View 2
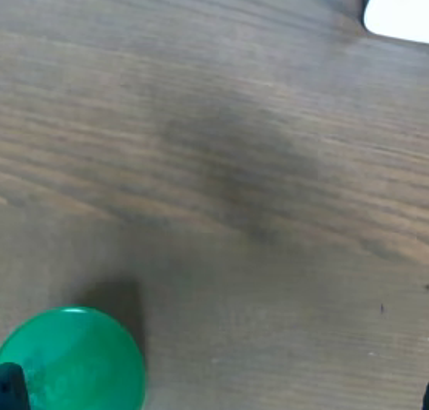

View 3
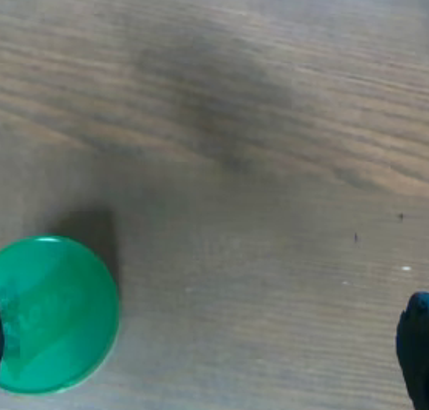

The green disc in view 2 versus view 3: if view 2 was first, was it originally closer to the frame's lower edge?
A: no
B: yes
B
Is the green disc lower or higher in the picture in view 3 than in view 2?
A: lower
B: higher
B
